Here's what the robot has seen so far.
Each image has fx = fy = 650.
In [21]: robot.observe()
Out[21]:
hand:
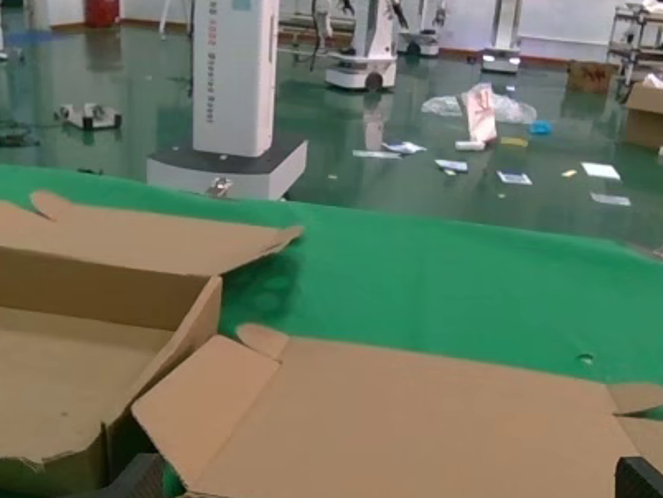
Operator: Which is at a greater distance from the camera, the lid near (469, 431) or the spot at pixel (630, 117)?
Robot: spot at pixel (630, 117)
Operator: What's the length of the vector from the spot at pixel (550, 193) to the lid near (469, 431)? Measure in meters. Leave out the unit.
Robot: 3.14
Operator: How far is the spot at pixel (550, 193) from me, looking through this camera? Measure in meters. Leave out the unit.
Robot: 3.33
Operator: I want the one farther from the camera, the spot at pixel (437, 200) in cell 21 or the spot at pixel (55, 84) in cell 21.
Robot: spot at pixel (55, 84) in cell 21
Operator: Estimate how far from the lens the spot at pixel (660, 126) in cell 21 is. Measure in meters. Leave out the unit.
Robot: 4.24
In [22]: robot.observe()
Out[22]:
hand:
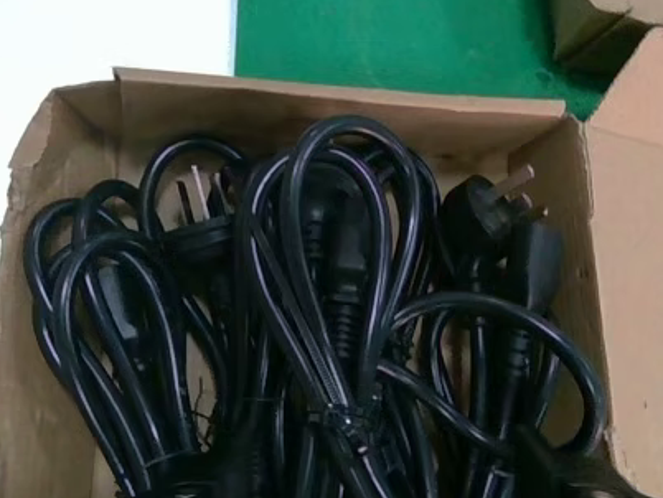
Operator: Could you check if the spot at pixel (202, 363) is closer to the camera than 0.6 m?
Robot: Yes.
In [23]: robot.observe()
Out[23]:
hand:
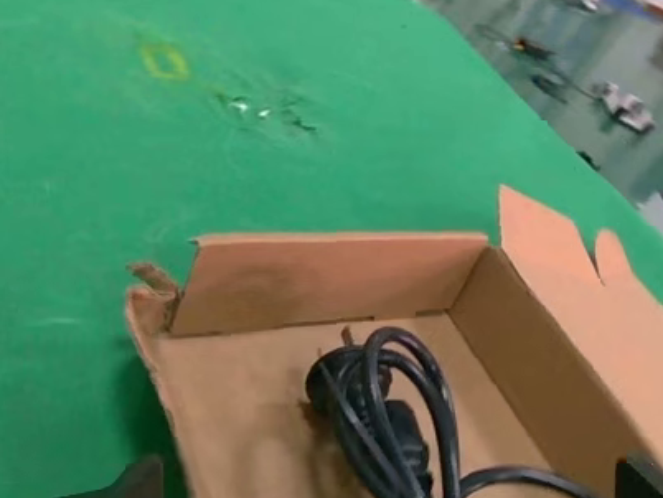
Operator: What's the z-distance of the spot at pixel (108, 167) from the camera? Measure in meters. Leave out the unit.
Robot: 0.35
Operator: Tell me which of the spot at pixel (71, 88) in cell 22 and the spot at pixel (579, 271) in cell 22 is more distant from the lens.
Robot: spot at pixel (579, 271) in cell 22
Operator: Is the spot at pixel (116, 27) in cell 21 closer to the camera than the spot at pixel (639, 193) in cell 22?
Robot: No.
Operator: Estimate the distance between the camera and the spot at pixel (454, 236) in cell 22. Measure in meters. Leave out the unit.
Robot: 0.26
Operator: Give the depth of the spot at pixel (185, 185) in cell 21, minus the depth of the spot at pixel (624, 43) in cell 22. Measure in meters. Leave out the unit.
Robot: 2.18
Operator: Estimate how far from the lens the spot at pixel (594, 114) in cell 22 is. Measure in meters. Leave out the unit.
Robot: 0.26
